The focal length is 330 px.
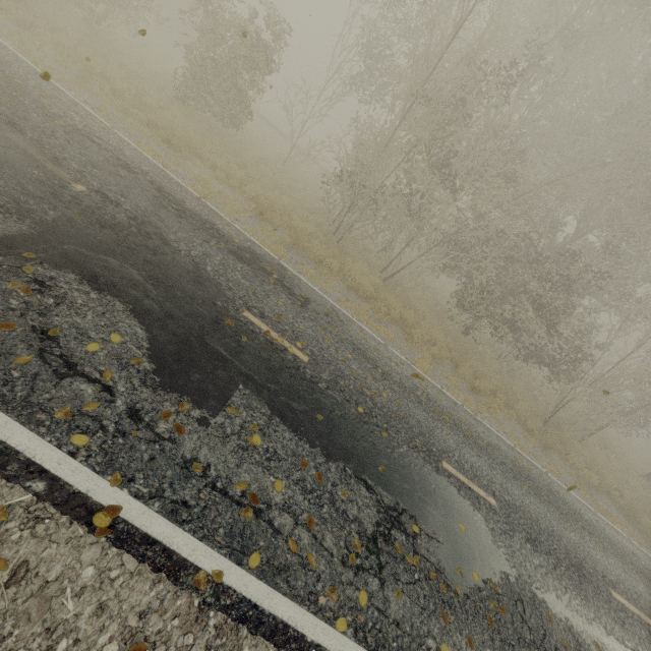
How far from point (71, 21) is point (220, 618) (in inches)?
833

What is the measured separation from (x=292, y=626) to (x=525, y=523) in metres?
6.17

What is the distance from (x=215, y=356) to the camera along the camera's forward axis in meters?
4.82

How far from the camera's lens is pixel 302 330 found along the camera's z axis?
7008 millimetres

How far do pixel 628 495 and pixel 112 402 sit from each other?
20128 mm

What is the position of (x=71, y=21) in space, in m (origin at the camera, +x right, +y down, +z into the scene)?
(-10.67, -12.76, 13.68)

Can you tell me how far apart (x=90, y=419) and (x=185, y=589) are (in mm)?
1818

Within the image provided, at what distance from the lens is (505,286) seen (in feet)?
48.4

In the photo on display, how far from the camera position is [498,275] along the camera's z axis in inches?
620

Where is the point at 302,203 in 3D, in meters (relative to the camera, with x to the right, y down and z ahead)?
(-1.12, -5.94, 15.91)

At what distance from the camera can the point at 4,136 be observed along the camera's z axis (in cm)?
542

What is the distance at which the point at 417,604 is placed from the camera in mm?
4016

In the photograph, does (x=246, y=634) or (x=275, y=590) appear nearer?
(x=246, y=634)

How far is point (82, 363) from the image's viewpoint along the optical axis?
3574 mm

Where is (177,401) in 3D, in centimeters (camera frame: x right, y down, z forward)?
(-180, 92, 395)

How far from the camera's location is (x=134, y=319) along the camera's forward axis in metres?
4.40

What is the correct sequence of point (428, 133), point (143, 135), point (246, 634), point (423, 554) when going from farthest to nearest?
point (428, 133) → point (143, 135) → point (423, 554) → point (246, 634)

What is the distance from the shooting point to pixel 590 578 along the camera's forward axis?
702 cm

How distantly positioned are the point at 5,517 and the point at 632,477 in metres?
25.4

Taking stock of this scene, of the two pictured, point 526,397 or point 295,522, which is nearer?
point 295,522

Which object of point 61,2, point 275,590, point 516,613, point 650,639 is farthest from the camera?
point 61,2

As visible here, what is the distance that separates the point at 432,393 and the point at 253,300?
5706mm

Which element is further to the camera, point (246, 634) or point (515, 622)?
point (515, 622)
